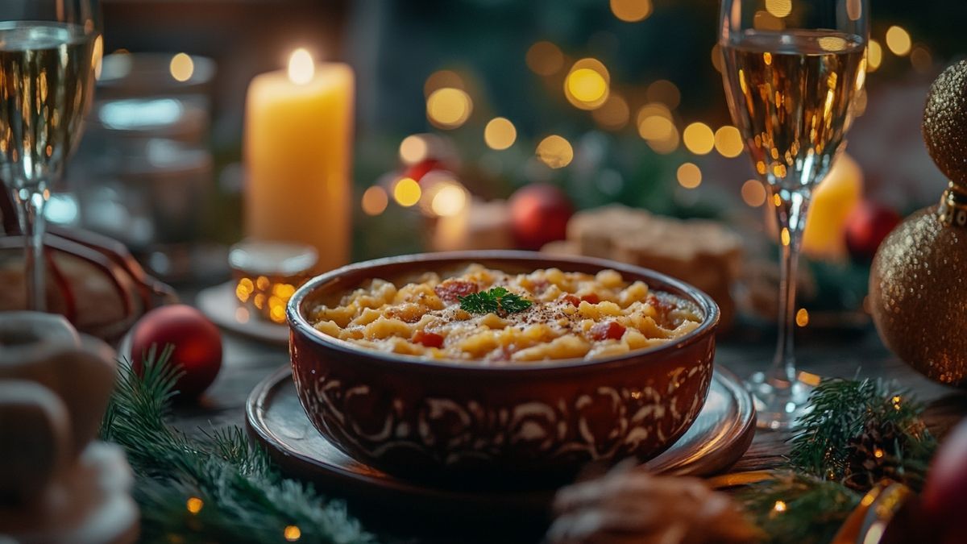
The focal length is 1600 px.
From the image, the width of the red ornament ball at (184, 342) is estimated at 4.6 cm.
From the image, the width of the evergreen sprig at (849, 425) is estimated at 5.3 cm.
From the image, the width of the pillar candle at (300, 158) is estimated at 6.7 cm.
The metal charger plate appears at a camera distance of 60.9 cm.
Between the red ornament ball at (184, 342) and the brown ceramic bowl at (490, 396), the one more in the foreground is the brown ceramic bowl.
